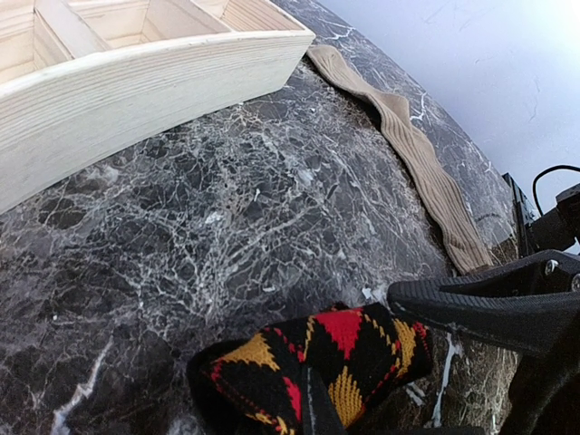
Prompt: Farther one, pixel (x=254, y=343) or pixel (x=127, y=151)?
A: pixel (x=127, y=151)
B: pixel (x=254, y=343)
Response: A

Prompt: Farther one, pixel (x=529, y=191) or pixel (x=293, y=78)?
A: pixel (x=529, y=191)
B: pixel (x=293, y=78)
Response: A

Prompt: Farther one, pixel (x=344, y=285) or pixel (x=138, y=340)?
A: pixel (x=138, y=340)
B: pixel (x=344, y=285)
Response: B

